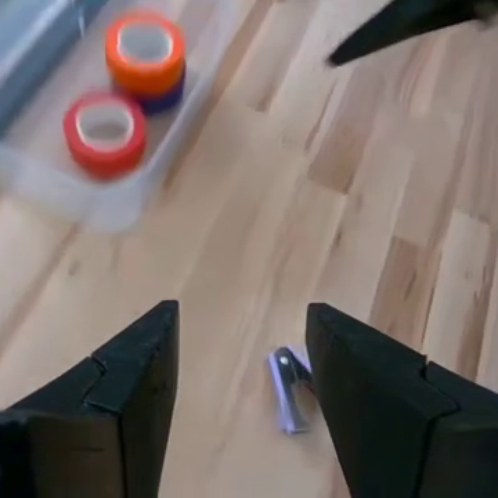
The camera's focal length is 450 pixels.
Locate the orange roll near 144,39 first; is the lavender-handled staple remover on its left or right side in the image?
right
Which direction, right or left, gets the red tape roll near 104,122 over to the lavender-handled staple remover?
right
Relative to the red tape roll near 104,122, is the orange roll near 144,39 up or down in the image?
up
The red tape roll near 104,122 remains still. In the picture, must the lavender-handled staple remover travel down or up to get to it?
up
